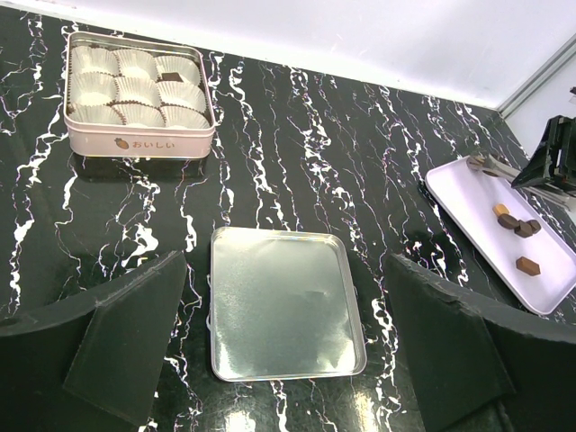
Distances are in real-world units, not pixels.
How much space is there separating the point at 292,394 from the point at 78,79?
491mm

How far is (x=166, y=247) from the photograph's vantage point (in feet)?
1.379

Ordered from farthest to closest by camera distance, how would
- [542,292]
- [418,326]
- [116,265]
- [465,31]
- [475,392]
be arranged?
[465,31], [542,292], [116,265], [418,326], [475,392]

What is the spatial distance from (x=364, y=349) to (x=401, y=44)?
642 millimetres

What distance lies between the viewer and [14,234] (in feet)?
1.217

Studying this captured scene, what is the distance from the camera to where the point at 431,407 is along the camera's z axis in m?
0.104

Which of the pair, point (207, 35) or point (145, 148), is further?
point (207, 35)

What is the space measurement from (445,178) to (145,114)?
546 mm

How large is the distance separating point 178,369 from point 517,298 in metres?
0.528

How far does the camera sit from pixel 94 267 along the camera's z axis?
14.97 inches

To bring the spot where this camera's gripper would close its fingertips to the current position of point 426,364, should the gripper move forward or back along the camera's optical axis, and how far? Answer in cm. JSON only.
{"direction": "back", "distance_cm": 4.2}

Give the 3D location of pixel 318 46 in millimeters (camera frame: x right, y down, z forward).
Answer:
(60, -356, 719)

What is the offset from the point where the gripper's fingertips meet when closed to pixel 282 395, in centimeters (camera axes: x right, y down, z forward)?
(-0.6, 17.0, 22.5)

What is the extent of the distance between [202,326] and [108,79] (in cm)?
36.6

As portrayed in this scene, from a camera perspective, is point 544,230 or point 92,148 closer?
point 92,148

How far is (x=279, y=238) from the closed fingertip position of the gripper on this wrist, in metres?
0.330

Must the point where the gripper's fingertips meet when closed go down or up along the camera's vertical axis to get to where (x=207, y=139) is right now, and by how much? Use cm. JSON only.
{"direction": "up", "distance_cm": 13.0}

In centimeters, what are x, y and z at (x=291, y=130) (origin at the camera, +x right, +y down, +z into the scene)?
(0.3, -15.3, 60.9)

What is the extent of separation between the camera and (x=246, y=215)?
0.483 meters

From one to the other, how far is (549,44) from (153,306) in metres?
1.055

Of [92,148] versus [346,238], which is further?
[346,238]

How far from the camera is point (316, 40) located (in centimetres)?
70.7

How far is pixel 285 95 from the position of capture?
0.658 metres

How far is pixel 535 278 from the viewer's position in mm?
610

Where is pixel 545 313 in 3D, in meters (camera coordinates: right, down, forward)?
(0.415, 0.153, 0.561)

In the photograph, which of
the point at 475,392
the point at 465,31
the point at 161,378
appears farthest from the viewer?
the point at 465,31

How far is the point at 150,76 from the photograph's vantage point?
1.735 ft
